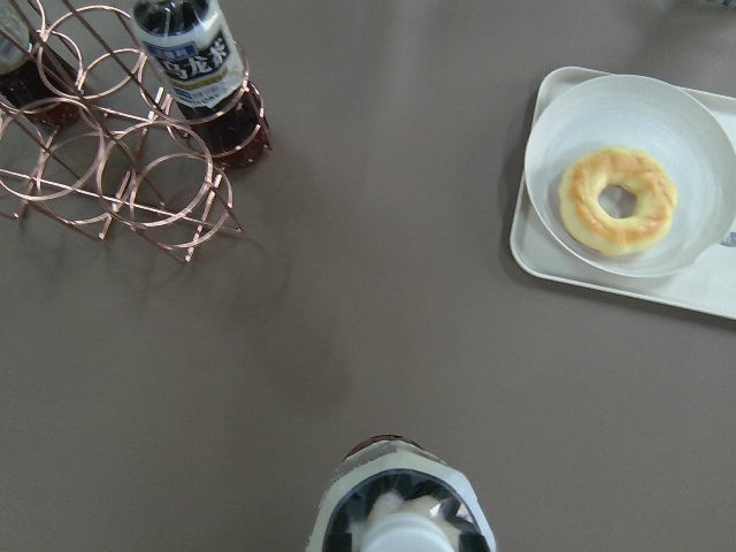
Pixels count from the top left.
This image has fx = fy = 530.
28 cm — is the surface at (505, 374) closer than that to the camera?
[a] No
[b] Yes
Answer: a
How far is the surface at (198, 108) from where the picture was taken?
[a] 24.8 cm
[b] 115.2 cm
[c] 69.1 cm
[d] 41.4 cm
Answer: d
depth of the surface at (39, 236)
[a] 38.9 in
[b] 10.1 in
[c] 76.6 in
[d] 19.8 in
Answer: d
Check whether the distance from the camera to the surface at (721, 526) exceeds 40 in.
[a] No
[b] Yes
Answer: a
